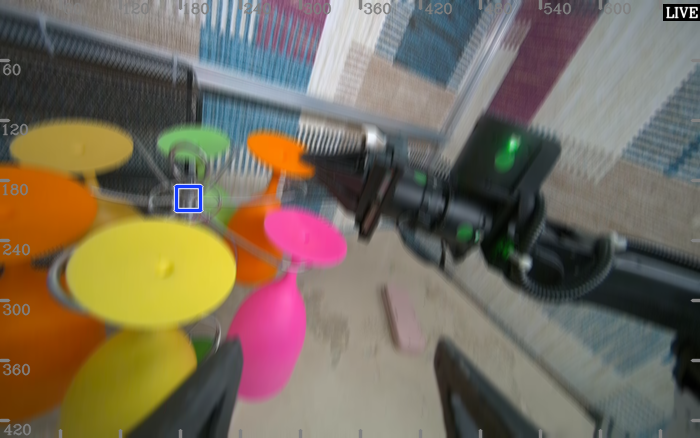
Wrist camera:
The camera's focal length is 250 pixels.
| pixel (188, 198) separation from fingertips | 0.181 meters |
